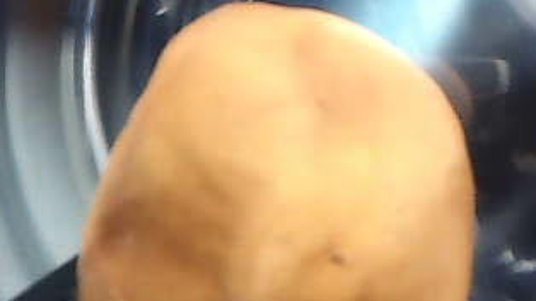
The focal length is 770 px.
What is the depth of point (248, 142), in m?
0.088
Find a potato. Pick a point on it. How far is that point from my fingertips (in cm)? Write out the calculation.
Where the fingertips would meet: pixel (272, 267), depth ≈ 13.4 cm
Potato: pixel (277, 276), depth ≈ 8.4 cm
Ahead = object depth − fingertip depth = 8.4 − 13.4 = -5.0 cm
Right of the fingertips ≈ 0.1 cm
Down from the fingertips ≈ -0.9 cm
Total distance = √(ahead² + right² + down²) = √((-5.0)² + 0.1² + (-0.9)²) = 5.1 cm
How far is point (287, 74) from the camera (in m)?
0.094
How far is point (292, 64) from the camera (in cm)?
9.5
